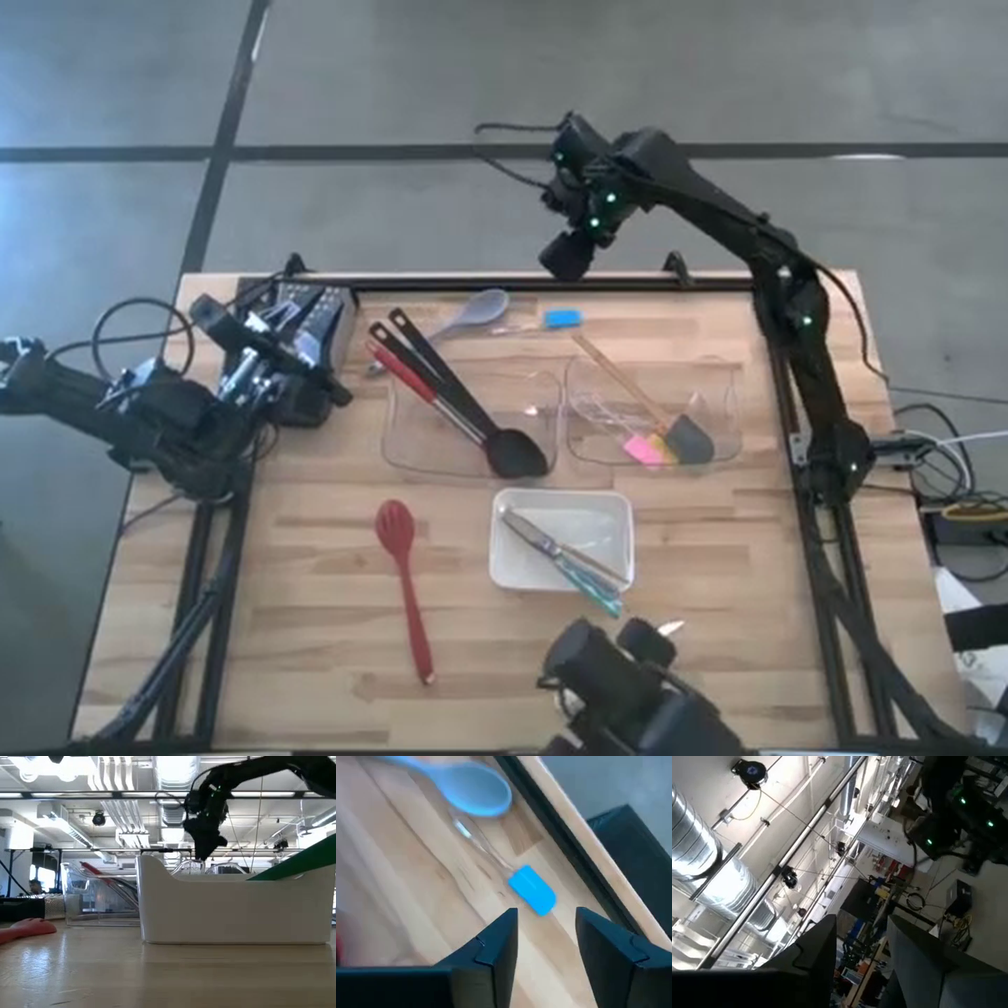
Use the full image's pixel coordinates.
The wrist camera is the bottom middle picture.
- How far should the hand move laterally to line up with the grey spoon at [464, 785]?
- left 8.5 cm
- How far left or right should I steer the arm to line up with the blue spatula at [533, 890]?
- left 0.6 cm
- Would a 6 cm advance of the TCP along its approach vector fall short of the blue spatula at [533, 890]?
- yes
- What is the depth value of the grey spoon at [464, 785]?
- 25.9 cm
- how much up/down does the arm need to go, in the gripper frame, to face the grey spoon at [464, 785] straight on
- up 6.6 cm
